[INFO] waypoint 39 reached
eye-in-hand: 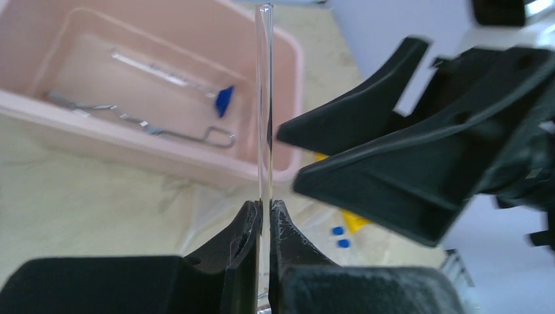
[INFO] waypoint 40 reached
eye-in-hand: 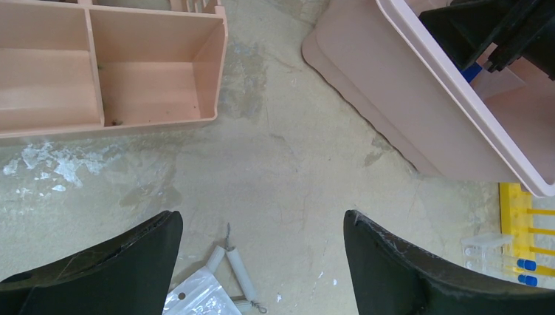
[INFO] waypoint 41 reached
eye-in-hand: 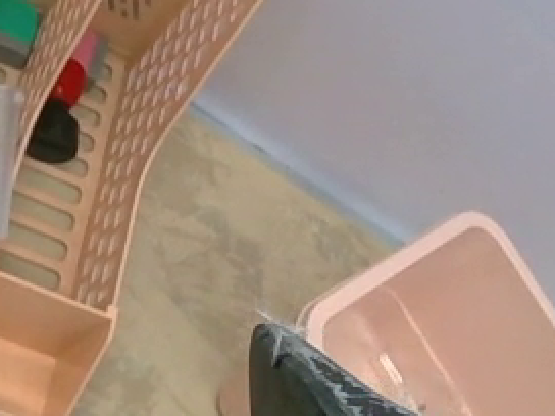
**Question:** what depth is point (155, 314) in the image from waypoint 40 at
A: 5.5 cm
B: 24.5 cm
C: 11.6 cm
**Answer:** C

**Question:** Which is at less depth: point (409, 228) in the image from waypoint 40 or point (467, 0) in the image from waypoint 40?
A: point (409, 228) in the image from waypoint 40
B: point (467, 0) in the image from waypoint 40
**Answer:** B

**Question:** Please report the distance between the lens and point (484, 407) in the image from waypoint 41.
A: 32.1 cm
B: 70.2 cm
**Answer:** B

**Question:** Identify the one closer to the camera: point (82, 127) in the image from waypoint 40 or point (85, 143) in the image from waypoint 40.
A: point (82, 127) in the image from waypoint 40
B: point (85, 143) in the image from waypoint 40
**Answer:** A

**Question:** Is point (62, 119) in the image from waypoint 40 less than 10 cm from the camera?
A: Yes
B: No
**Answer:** B

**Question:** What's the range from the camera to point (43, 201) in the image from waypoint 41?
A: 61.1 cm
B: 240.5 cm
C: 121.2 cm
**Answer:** A

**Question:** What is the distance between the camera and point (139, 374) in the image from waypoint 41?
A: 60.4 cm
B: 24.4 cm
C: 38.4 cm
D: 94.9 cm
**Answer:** A

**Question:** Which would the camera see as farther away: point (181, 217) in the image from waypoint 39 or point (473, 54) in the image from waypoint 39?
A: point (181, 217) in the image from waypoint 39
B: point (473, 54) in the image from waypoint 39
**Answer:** A

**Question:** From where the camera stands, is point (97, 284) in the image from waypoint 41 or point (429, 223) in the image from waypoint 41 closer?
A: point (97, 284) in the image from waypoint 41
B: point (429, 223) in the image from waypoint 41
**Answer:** A

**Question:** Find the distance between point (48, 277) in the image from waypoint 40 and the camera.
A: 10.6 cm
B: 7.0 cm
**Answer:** B

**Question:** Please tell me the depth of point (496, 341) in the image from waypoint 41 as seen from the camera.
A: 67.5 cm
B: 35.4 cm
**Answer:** A

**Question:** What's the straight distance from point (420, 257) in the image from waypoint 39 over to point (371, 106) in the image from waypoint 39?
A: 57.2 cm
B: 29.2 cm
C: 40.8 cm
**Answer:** A

